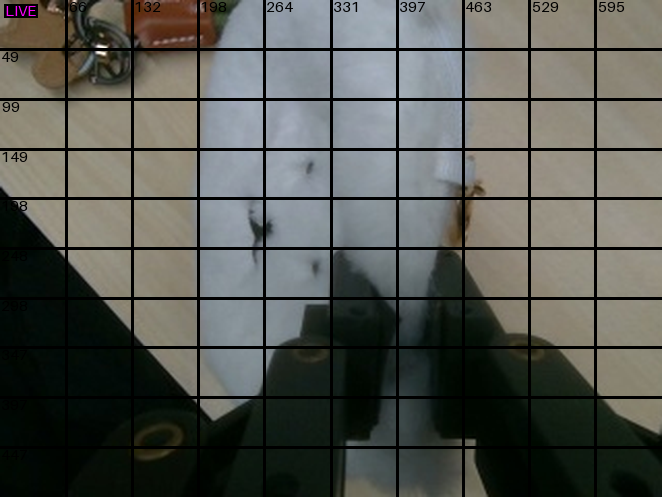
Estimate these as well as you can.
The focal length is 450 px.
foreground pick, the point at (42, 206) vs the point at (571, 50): point at (571, 50)
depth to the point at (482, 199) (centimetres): 17
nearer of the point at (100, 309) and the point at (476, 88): point at (476, 88)
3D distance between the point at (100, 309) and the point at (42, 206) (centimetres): 6
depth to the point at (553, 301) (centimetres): 17
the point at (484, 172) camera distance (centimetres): 17
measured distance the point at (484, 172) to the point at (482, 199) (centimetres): 1
